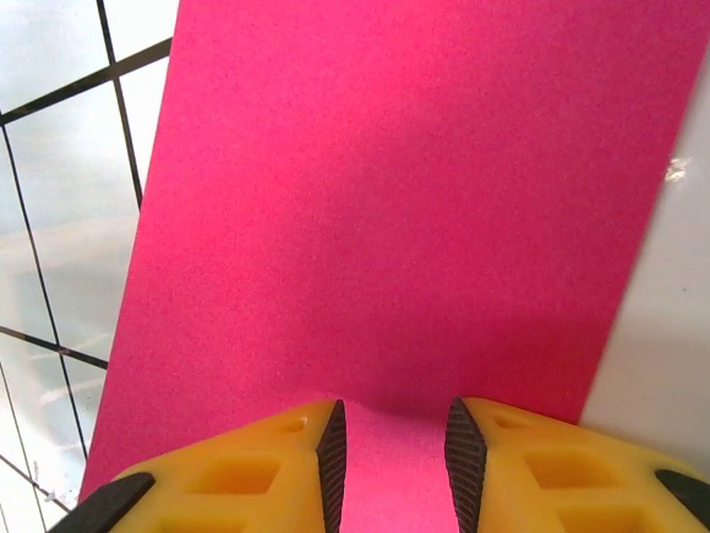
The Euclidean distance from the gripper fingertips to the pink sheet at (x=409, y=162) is 5 centimeters.
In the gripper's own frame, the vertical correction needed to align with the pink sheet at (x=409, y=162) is 5 centimeters up.
